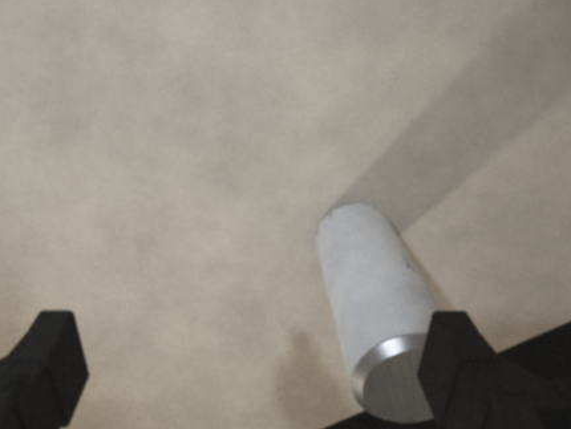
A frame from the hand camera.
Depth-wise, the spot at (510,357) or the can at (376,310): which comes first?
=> The can at (376,310).
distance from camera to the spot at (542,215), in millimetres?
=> 316 millimetres.
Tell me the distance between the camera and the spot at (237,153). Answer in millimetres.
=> 279 millimetres.
